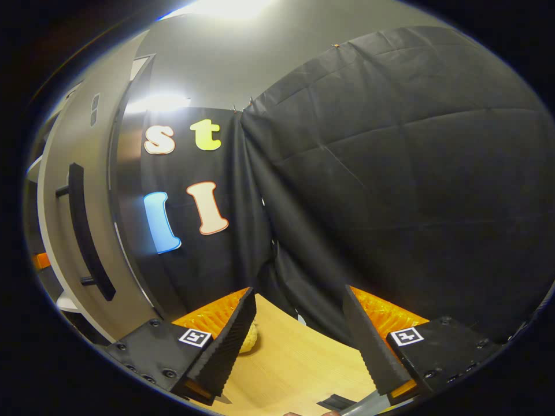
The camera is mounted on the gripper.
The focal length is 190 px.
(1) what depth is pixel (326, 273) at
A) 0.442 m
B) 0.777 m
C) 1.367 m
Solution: B
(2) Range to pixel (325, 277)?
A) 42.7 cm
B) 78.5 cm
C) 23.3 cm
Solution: B
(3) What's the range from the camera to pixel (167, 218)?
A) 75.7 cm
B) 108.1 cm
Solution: A
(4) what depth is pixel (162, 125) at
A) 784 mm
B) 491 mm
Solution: A
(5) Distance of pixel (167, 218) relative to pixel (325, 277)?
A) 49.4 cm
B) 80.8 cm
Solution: B
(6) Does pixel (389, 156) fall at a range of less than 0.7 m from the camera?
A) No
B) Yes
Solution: B
